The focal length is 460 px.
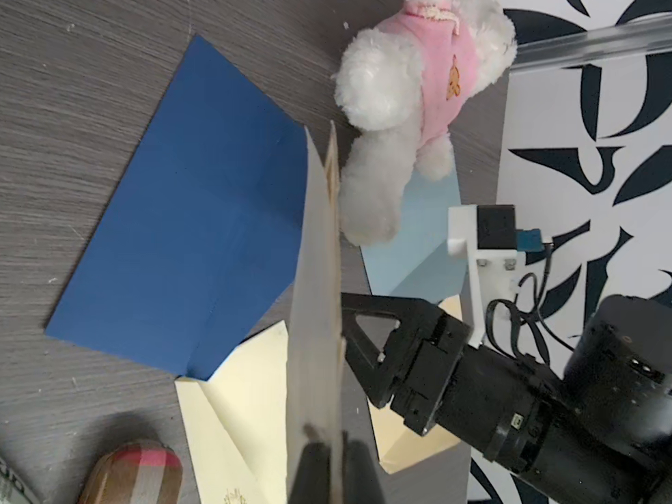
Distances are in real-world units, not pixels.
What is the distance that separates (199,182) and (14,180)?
0.12 meters

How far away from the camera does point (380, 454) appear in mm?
559

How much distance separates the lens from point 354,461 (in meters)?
0.09

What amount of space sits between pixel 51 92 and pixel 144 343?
167 mm

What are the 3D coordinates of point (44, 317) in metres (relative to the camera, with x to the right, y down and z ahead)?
(-0.179, 0.036, 0.281)

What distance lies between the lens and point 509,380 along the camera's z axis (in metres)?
0.28

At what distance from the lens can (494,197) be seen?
29.07 inches

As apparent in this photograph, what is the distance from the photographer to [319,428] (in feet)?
0.29

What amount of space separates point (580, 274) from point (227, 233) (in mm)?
575

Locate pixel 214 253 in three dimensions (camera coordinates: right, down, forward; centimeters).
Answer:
(-9.7, -0.1, 36.3)

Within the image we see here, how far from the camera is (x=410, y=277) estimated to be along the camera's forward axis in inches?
22.61

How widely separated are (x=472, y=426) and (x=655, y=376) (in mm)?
103

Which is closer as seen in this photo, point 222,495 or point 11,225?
point 11,225

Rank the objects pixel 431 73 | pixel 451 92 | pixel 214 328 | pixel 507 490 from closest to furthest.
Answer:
pixel 214 328 → pixel 431 73 → pixel 451 92 → pixel 507 490

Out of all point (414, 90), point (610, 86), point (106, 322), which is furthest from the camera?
point (610, 86)

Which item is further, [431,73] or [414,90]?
[431,73]

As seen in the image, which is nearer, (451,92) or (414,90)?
(414,90)

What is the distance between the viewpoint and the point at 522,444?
0.903 ft

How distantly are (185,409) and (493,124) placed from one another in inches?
23.46

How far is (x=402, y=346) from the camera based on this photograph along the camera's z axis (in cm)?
28.3

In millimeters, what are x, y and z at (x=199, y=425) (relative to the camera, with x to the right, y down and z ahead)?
(-105, 123, 362)

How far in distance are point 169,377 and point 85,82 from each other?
0.20 m

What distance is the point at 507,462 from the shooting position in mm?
281
